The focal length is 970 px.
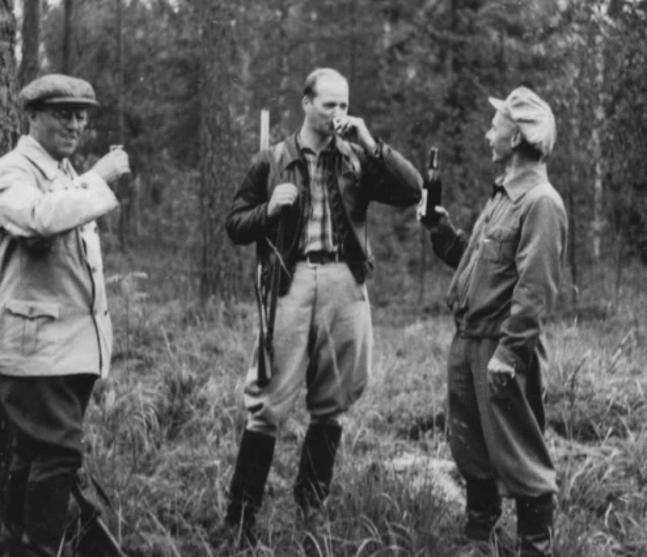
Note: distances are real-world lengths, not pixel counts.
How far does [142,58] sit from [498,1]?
1702 cm

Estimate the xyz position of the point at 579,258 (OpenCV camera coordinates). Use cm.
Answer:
(460, -35, 1754)

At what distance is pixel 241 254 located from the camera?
46.7ft

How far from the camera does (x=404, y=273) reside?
698 inches

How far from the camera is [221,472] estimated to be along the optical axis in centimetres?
552

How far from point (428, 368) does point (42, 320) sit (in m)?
5.05

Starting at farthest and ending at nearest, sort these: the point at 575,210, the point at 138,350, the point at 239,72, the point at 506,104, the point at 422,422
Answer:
the point at 239,72, the point at 575,210, the point at 138,350, the point at 422,422, the point at 506,104

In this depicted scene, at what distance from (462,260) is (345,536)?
4.65 feet

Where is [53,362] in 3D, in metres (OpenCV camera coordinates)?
(-1.09, 0.34, 3.89)

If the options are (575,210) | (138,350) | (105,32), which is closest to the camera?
(138,350)

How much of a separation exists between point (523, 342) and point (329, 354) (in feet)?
3.51

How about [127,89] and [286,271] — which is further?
[127,89]

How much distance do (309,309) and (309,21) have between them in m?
24.8

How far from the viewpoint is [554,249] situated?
13.7 ft

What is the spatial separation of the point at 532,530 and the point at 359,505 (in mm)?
832

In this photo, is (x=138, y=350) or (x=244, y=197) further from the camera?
(x=138, y=350)

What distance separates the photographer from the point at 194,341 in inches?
342

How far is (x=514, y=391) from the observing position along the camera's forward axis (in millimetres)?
4283

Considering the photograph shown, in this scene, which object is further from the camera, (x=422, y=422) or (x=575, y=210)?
(x=575, y=210)

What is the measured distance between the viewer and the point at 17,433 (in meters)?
3.97

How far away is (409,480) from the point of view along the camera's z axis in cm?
497

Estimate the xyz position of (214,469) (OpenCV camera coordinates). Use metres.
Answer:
(-0.63, 1.10, 5.59)

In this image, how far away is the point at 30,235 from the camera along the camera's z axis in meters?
3.76
